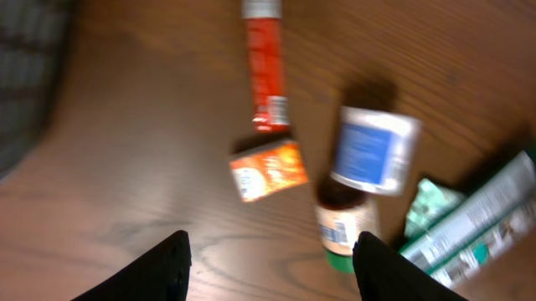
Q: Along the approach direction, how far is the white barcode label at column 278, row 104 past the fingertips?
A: The white barcode label at column 278, row 104 is 9.1 in ahead.
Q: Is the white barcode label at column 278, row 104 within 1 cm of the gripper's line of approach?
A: No
